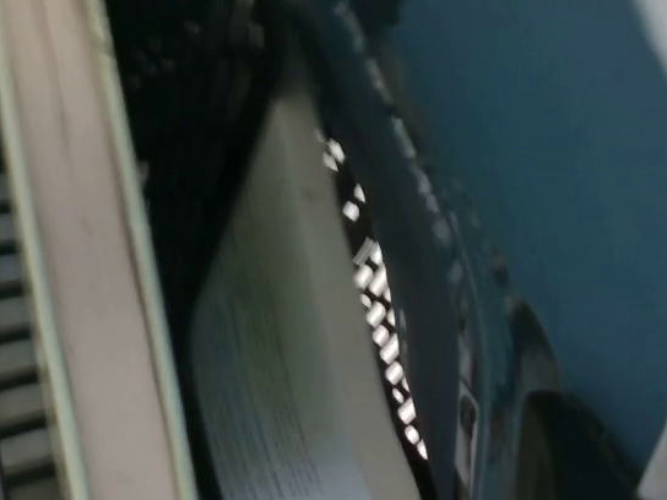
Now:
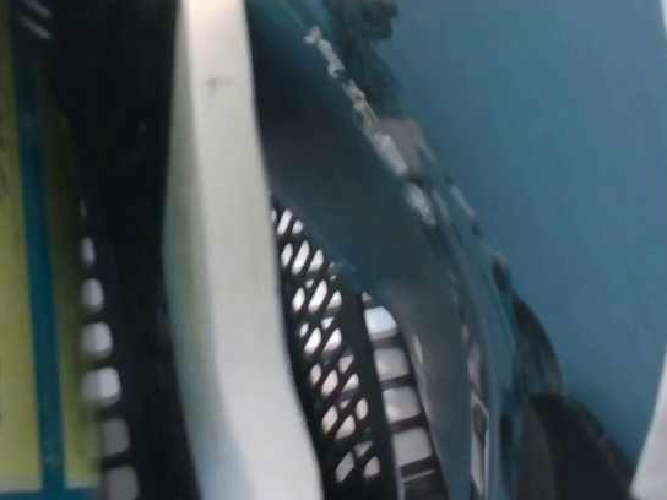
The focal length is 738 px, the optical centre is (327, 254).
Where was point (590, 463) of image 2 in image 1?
on the gripper
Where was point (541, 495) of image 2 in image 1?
on the gripper
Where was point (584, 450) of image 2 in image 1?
on the gripper
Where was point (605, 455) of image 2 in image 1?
on the gripper
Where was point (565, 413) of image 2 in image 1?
on the gripper
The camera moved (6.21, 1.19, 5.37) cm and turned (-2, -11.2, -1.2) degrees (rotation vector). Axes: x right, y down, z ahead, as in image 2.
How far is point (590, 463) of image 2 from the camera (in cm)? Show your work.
Same point in image 1: it moves with the camera, so can't triangulate
Estimated depth ≈ 8.7 cm
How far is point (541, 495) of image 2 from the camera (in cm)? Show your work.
Same point in image 1: it moves with the camera, so can't triangulate
Estimated depth ≈ 9.7 cm
